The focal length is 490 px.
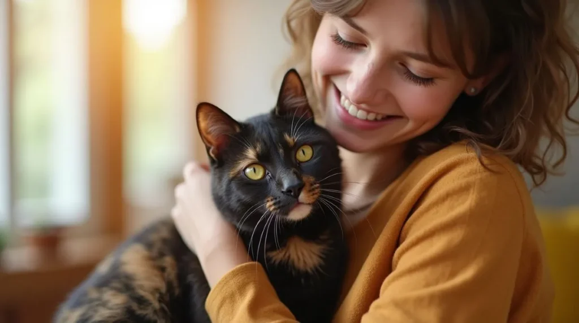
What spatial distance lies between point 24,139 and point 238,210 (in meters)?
1.76

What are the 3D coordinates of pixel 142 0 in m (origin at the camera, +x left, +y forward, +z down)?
(0.83, 2.74, -0.91)

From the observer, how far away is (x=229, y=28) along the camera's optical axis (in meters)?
2.83

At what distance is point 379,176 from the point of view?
1.24m

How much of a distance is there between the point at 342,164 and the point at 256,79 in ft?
4.88

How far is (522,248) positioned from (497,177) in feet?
0.51

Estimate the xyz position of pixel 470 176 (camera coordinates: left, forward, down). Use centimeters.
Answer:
(-33, 90, 3)

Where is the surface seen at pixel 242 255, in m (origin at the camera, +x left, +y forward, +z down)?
(0.10, 1.03, 0.20)

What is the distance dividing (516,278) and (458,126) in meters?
0.34

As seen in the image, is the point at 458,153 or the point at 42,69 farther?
the point at 42,69

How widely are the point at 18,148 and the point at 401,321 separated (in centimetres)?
214

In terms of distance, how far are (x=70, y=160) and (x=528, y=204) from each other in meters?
2.31

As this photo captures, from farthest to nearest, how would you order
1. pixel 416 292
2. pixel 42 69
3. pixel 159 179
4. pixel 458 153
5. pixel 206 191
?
pixel 159 179 → pixel 42 69 → pixel 206 191 → pixel 458 153 → pixel 416 292

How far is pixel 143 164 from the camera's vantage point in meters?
2.99

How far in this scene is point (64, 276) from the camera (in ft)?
7.43

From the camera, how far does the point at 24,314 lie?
7.27ft

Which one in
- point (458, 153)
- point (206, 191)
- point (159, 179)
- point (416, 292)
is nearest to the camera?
point (416, 292)

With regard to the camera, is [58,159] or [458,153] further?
[58,159]

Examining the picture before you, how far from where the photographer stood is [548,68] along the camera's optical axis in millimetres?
1021

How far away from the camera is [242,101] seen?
8.89ft

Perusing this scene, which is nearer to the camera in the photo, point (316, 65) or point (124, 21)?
point (316, 65)

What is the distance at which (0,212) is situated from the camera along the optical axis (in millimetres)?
2287

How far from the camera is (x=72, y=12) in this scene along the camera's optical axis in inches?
97.9
